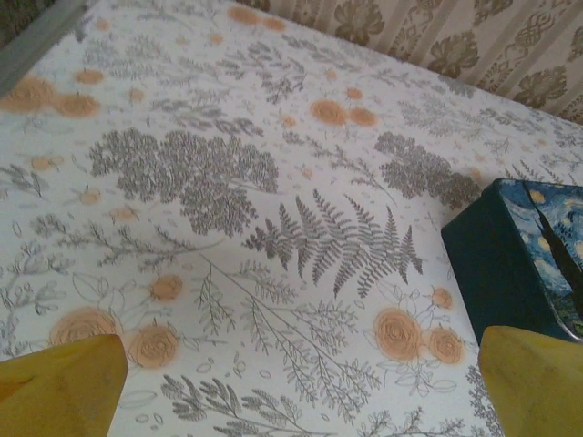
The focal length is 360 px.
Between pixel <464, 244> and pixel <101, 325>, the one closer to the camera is pixel <101, 325>.
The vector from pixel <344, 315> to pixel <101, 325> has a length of seven inches.
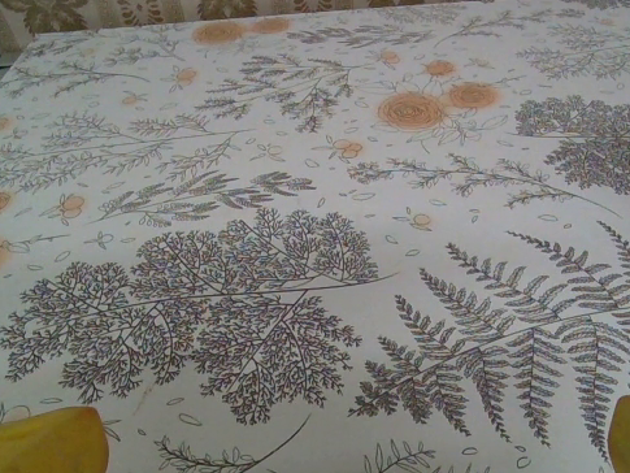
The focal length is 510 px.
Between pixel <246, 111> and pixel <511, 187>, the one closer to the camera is pixel <511, 187>.
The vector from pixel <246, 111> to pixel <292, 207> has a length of four inches.
